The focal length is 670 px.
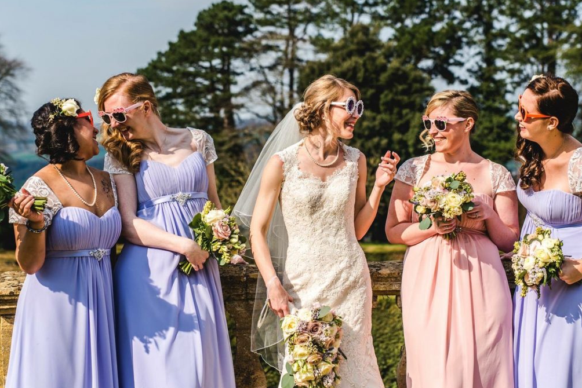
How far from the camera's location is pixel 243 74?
38.8 metres

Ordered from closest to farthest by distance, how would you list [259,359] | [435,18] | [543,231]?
[543,231]
[259,359]
[435,18]

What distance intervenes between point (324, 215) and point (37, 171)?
1.68m

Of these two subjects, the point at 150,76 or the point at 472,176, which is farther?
the point at 150,76

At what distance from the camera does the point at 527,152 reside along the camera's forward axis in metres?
4.11

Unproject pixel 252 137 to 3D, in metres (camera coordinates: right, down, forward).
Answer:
(-2.03, -2.98, 35.26)

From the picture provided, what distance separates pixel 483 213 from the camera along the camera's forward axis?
398 cm

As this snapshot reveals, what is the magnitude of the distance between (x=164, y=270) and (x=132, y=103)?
3.36 feet

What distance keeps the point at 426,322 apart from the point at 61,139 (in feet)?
7.77

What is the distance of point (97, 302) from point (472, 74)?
3857cm

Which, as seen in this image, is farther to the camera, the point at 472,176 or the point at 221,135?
the point at 221,135

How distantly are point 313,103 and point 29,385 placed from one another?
2.27 meters

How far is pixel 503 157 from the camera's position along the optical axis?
33.4 meters

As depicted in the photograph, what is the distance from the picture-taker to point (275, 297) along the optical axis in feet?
12.7

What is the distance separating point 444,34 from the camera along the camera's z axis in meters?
38.1

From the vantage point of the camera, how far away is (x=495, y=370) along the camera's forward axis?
12.7 feet

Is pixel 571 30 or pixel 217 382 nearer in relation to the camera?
pixel 217 382

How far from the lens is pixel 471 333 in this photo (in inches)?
152

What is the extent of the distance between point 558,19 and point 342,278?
37385 mm

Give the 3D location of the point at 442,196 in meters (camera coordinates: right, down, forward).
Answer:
(0.86, 0.01, 3.77)

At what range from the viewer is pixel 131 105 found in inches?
159

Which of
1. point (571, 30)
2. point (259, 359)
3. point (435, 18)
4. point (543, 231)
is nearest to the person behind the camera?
point (543, 231)

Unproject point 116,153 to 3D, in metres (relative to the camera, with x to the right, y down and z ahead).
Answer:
(-1.07, -0.25, 4.11)
